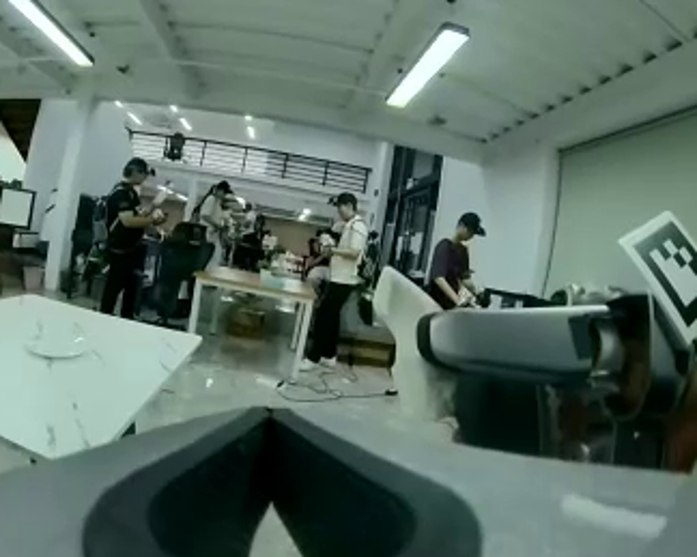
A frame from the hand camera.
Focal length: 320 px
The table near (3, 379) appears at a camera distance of 38 cm.
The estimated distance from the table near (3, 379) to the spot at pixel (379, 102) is 386 cm.
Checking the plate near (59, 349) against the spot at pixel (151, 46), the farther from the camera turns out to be the spot at pixel (151, 46).
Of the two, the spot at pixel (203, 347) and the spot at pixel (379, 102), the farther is the spot at pixel (379, 102).
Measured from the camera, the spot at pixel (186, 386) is 205 cm away.
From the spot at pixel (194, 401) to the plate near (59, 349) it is 153 cm.
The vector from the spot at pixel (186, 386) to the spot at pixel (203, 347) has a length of 82 cm.
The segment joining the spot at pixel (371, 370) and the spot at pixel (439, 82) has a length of 288 cm.
